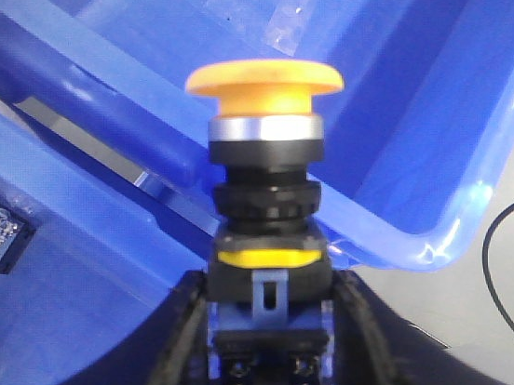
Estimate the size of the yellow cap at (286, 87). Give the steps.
Real size ≈ 3.7 cm
Opposite edges: (186, 89), (343, 86)
Apparent size = sqrt((343 - 186)^2 + (89 - 86)^2) = 157 px
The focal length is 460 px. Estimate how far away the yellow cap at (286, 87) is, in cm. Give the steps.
Depth = focal length * real size / apparent size = 460 * 3.7 / 157 = 10.8 cm
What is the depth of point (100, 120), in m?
0.200
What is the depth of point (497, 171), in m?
0.202
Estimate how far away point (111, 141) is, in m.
0.210
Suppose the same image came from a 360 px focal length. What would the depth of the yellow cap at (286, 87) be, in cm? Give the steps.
Depth = focal length * real size / apparent size = 360 * 3.7 / 157 = 8.5 cm
